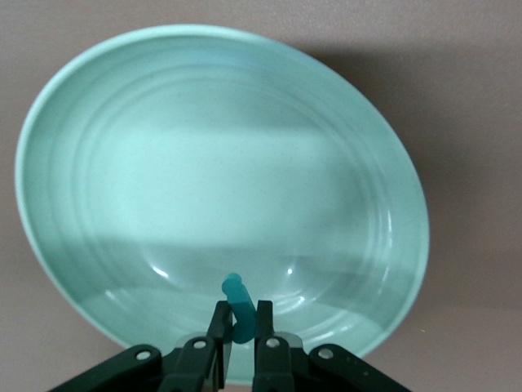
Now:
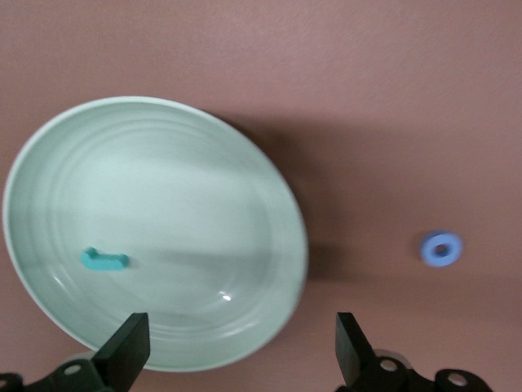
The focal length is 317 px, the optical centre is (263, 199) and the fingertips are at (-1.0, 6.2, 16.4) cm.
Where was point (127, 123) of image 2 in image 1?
[149, 78]
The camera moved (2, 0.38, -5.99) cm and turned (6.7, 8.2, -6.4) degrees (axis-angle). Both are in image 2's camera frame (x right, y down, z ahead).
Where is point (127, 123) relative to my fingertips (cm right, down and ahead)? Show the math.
In image 1: (149, 78)
Lens distortion: small
Without the rotation = (149, 78) rotated by (-6.7, -8.2, 6.4) degrees = (113, 98)
Disparity in y = 98 − 123 = -25 px
Pixels from centre = 98 − 199 = -101 px
Depth = (focal length × move down − pixels from centre × move ahead) / disparity = (317 × 0.38 − (-101) × (-5.99)) / (-25) = (120.46 − 604.99) / (-25) = -484.53 / (-25) = 19.4 cm
Right of the camera = (x − centre x) × depth / focal length = (127 − 263) × 19.4 / 317 = -8.3 cm
Down from the camera = (y − centre y) × depth / focal length = (123 − 199) × 19.4 / 317 = -4.7 cm
Offset = (right, down, depth) − fingertips = (-8.3, -4.7, 19.4) − (-1.0, 6.2, 16.4) = (-7.3, -10.9, 3.0) cm
Between the fingers? no
